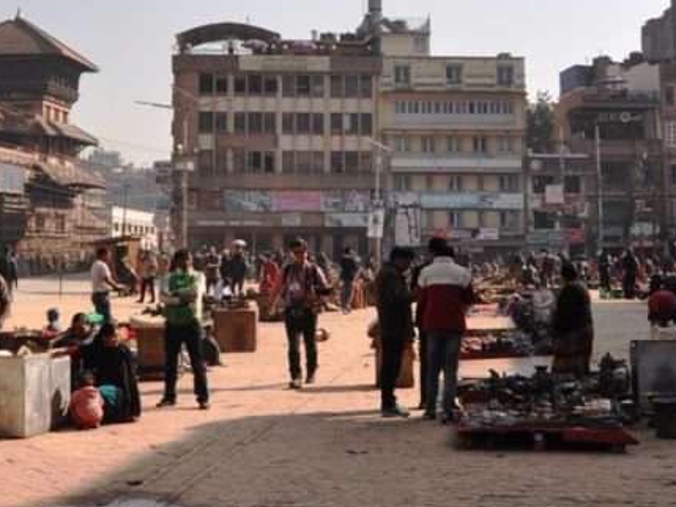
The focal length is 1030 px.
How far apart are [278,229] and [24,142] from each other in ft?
57.4

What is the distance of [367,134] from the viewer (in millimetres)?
71401

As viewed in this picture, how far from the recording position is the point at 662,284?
46.4 feet

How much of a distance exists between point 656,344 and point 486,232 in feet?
201

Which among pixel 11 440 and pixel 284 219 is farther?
pixel 284 219

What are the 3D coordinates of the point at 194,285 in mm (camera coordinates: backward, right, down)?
(-11903, -1665, 371)

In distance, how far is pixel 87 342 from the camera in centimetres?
1162

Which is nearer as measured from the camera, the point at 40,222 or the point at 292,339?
the point at 292,339

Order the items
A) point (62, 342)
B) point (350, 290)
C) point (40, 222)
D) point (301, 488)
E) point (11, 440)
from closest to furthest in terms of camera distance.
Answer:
point (301, 488)
point (11, 440)
point (62, 342)
point (350, 290)
point (40, 222)

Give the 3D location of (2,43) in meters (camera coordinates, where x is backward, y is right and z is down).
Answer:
(-67.17, -22.58, -14.13)

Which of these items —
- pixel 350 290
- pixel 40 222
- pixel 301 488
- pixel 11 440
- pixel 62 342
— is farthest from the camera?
pixel 40 222

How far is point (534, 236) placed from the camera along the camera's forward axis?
7267cm

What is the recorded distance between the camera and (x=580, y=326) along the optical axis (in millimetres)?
12382

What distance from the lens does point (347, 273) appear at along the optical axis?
31940 mm

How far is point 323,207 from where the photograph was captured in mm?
69268

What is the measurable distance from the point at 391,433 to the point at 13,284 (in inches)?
882

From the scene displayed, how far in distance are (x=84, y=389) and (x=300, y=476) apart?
3.22m

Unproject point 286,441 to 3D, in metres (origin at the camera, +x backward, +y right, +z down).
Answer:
(-10.10, -0.52, 1.81)

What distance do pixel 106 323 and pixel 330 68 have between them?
60.9 metres

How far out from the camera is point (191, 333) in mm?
12061

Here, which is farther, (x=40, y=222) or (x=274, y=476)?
(x=40, y=222)

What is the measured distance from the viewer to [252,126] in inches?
2754

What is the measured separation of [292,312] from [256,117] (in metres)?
57.5
